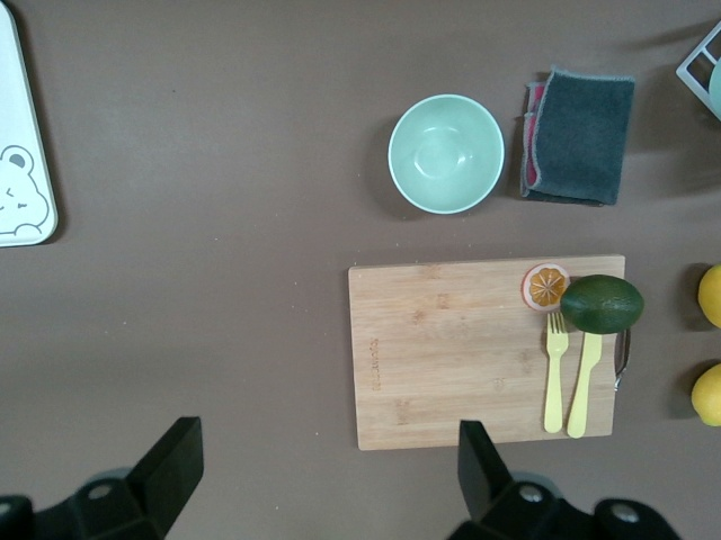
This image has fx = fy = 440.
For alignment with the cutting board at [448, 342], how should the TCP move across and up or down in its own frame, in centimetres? right 11.8, then down 6.8
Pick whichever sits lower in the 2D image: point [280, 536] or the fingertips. point [280, 536]
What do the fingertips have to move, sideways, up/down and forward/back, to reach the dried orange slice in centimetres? right 22.9, then up 0.9, then forward 34.7
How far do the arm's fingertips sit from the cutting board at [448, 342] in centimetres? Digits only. 38.3
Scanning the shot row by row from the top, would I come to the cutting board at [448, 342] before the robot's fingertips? yes
